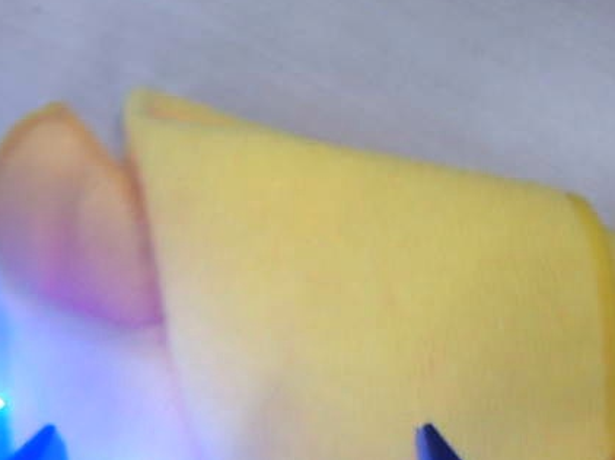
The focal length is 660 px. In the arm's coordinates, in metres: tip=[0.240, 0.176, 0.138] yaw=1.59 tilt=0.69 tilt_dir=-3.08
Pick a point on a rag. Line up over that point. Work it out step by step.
Rag: pixel (382, 310)
Spot straight below the gripper: (289, 349)
Error right in the picture ≈ 0.027 m
Error up in the picture ≈ 0.011 m
Picture right, in the arm's axes = (cos(yaw), sin(yaw)) = (cos(1.59), sin(1.59)) = (-0.019, 1.000)
Picture up, in the arm's axes = (-sin(yaw), cos(yaw)) = (-1.000, -0.019)
Move = error right × picture right + error up × picture up = 0.027 × (-0.019, 1.000) + 0.011 × (-1.000, -0.019) = (-0.012, 0.027) m
Goal = tip + move = (0.240, 0.176) + (-0.012, 0.027) = (0.228, 0.203) m
Distance to move = √((-0.012)² + 0.027²) = 0.030 m
Lined up before the move (within 0.02 m)? 0.030 ≥ 0.02, so no
